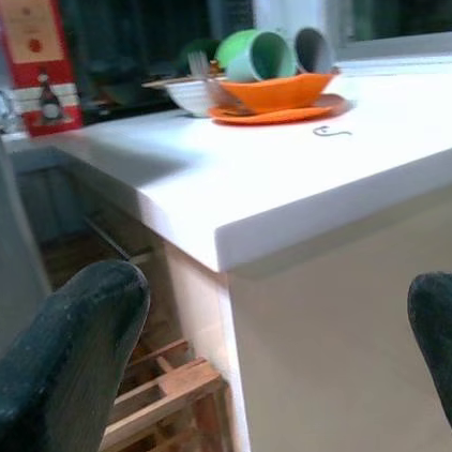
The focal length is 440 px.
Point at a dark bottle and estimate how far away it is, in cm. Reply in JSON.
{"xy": [50, 106], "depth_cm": 83.0}
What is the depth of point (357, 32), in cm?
88.7
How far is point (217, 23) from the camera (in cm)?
95.5
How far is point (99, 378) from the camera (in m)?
0.076
